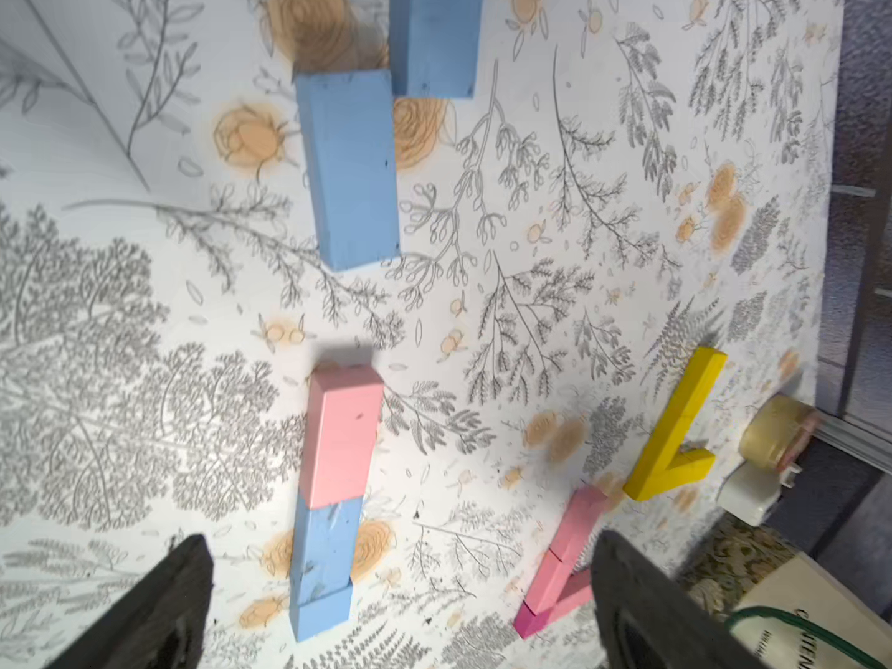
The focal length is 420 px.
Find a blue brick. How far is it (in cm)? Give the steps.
Pixel: (325, 529)
Edge pixels: (293, 547), (354, 553)
Size in the image = √((354 - 293)² + (553 - 547)²) = 61 px
True size ≈ 3.2 cm
Distance = focal length × true size / size in the image = 420 × 3.2 / 61 = 22.0 cm
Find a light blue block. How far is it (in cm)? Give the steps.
Pixel: (346, 101)
Edge pixels: (307, 174), (394, 162)
Size in the image = √((394 - 307)² + (174 - 162)²) = 88 px
True size ≈ 3.0 cm
Distance = focal length × true size / size in the image = 420 × 3.0 / 88 = 14.3 cm
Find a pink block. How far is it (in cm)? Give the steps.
Pixel: (346, 389)
Edge pixels: (334, 503), (348, 367)
Size in the image = √((348 - 334)² + (503 - 367)²) = 137 px
True size ≈ 6.2 cm
Distance = focal length × true size / size in the image = 420 × 6.2 / 137 = 19.0 cm
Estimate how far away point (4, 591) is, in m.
0.152
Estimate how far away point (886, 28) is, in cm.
29.9
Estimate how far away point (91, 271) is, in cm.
12.8
